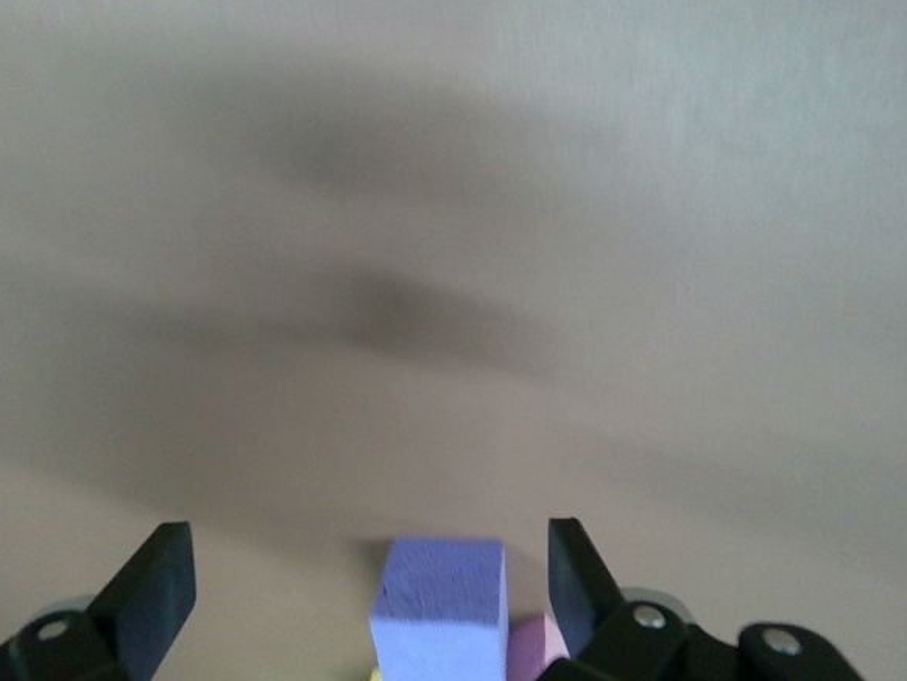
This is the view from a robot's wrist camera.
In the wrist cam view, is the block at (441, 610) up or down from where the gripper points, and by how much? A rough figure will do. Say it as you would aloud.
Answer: Down ninety millimetres
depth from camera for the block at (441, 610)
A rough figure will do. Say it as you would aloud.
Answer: Two hundred seventy-four millimetres
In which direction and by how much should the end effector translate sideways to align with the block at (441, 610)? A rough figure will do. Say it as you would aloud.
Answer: Right twenty-five millimetres
